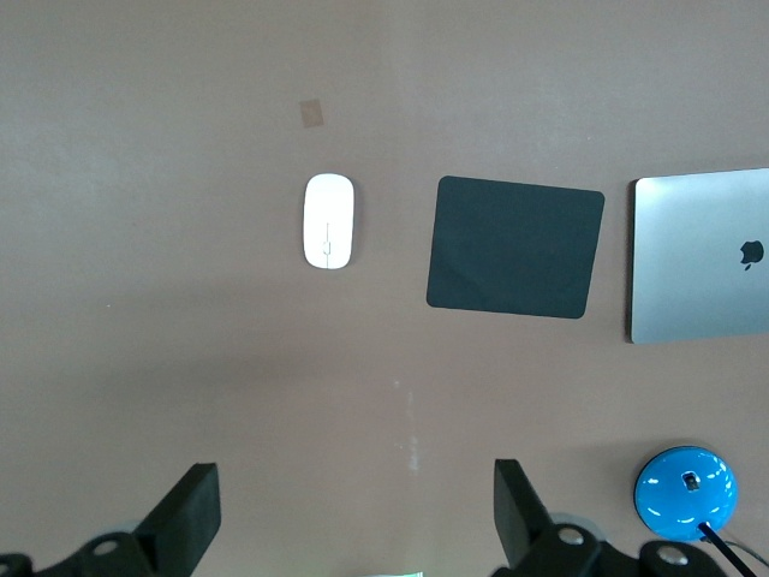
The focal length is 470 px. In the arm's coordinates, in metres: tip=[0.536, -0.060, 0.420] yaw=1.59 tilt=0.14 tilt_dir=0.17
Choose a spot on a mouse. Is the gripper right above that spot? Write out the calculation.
Mouse: at (329, 195)
Spot straight below the gripper: (372, 268)
Offset right in the picture ≈ -0.048 m
Offset up in the picture ≈ 0.090 m
Picture right, in the arm's axes = (cos(yaw), sin(yaw)) = (cos(1.59), sin(1.59)) = (-0.019, 1.000)
Picture up, in the arm's axes = (-sin(yaw), cos(yaw)) = (-1.000, -0.019)
Move = offset right × picture right + offset up × picture up = -0.048 × (-0.019, 1.000) + 0.090 × (-1.000, -0.019) = (-0.089, -0.050) m
Goal = tip + move = (0.536, -0.060) + (-0.089, -0.050) = (0.447, -0.110) m
Distance to move = √((-0.089)² + (-0.050)²) = 0.102 m
Lined up (within 0.02 m)? 0.102 ≥ 0.02, so no
